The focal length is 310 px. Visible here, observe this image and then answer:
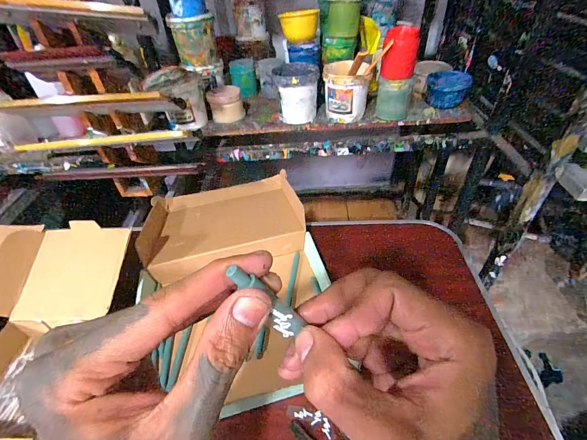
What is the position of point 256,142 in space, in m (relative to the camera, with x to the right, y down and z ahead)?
(-0.095, -0.198, 0.784)

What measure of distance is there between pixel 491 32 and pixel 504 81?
140 millimetres

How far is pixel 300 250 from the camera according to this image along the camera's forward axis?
593 millimetres

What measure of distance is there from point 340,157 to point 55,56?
61.0cm

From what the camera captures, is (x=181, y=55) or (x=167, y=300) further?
(x=181, y=55)

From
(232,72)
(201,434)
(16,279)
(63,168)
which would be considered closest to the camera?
(201,434)

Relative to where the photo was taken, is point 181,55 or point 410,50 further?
point 181,55

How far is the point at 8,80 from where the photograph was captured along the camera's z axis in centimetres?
74.6

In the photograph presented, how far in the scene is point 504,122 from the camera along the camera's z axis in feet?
2.29

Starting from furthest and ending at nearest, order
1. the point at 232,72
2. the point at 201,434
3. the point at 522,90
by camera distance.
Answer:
the point at 232,72, the point at 522,90, the point at 201,434

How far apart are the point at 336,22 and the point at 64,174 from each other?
82.2 centimetres

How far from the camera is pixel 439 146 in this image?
0.75 metres

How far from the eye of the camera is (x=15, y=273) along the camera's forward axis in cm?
50.8

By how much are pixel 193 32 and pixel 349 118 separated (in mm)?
460

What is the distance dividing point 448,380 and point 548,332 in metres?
0.75

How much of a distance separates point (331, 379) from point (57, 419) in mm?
102

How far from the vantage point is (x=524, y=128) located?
63.7 centimetres

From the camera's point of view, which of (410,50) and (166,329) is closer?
(166,329)

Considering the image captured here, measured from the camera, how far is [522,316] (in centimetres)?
74.2

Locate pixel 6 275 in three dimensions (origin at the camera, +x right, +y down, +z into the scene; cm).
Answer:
(-46.7, 9.0, 49.6)

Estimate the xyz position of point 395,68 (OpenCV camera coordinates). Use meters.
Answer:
(0.246, -0.366, 0.736)

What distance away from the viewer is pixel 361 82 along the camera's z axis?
74.7 cm

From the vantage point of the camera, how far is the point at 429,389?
0.13 meters
